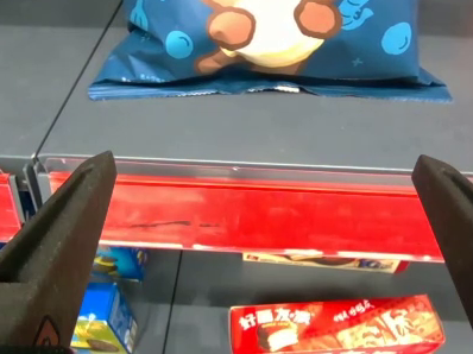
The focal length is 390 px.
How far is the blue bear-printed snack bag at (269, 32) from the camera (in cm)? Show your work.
Physical size ~ 15.6 cm
Endpoints: (130, 32), (416, 32)
Size in the image = 416 - 130 = 286 px
Depth = focal length * physical size / size in the image = 390 * 15.6 / 286 = 21.3 cm
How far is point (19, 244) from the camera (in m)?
0.082
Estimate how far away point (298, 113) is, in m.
0.224
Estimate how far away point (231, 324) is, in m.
0.450
